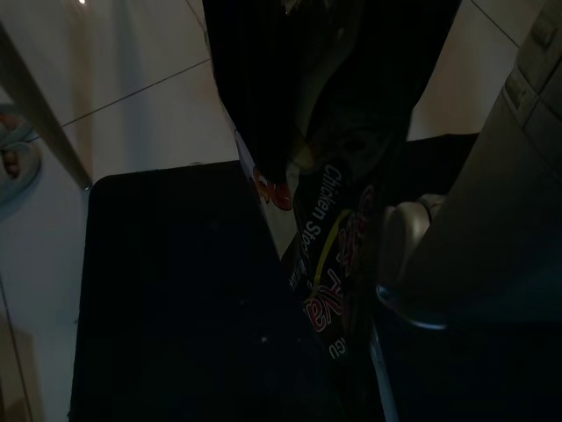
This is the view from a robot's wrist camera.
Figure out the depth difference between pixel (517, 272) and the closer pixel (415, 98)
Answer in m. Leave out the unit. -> 0.059
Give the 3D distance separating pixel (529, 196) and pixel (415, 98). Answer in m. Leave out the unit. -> 0.071
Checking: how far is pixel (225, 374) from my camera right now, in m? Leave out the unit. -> 0.489
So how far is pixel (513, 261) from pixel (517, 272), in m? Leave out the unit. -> 0.005
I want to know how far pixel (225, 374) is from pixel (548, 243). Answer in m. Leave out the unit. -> 0.450
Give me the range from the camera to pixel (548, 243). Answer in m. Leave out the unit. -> 0.140
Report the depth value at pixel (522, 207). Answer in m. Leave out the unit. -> 0.141
